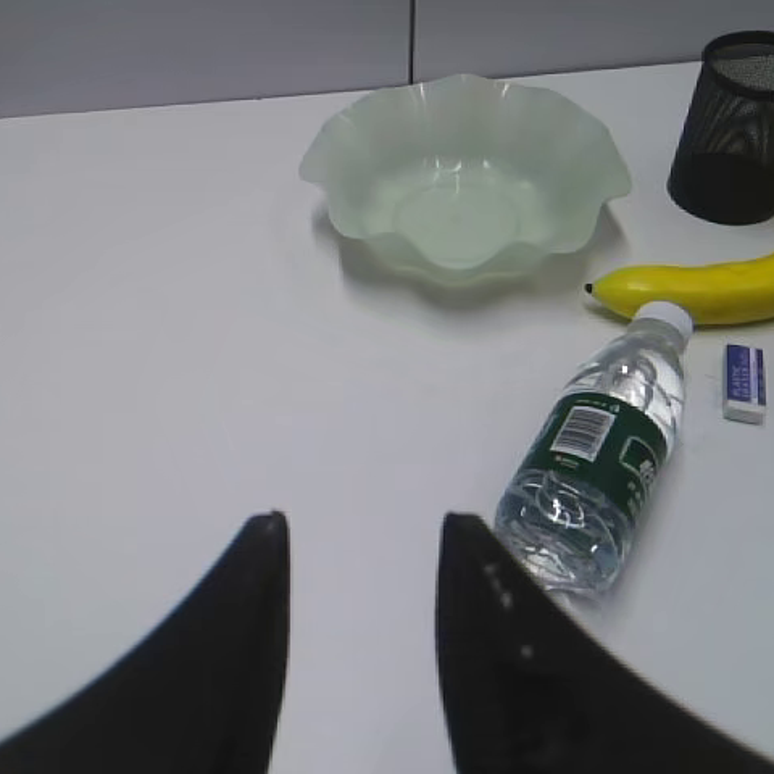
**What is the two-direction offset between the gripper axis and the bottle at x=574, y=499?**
right 9.6 centimeters and down 10.8 centimeters

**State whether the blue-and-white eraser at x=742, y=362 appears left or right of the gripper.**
right

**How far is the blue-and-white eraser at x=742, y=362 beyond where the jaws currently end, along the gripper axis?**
about 32.1 centimeters

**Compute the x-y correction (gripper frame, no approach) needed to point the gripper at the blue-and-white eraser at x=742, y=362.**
right 22.0 centimeters and down 9.3 centimeters

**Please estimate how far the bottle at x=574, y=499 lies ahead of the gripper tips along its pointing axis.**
about 19.8 centimeters

